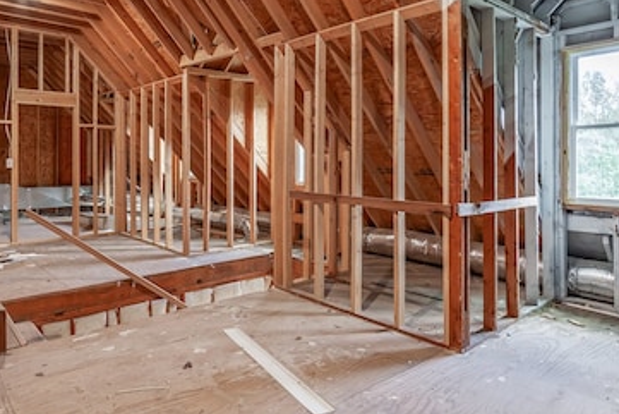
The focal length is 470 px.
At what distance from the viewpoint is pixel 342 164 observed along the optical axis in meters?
5.35

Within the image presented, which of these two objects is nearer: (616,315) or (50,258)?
(616,315)

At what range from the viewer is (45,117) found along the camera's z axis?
9.84 meters

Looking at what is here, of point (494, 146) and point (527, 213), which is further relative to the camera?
point (527, 213)

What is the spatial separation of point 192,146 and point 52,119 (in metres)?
5.29

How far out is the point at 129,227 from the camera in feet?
24.0

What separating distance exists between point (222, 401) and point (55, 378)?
37.7 inches

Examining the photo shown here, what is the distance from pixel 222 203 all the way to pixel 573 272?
539cm

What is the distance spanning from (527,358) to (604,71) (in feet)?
8.44

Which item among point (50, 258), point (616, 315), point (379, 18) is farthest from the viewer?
point (50, 258)

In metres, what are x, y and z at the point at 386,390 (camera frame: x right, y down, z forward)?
(0.38, 0.96, 2.67)

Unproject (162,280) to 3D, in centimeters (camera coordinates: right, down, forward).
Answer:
(-158, 77, 482)

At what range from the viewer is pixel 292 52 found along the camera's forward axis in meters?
4.27

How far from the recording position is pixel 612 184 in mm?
4350

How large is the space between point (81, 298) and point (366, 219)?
3510 millimetres

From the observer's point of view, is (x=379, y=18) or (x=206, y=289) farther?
(x=206, y=289)

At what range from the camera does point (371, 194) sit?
18.7 ft

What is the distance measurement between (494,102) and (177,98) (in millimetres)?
4528

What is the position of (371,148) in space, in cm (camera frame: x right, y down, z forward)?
(61, -63, 499)

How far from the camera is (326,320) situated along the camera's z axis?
12.2 ft

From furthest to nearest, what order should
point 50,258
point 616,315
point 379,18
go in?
1. point 50,258
2. point 616,315
3. point 379,18

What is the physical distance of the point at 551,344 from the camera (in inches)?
138

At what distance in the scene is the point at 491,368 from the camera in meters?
3.06
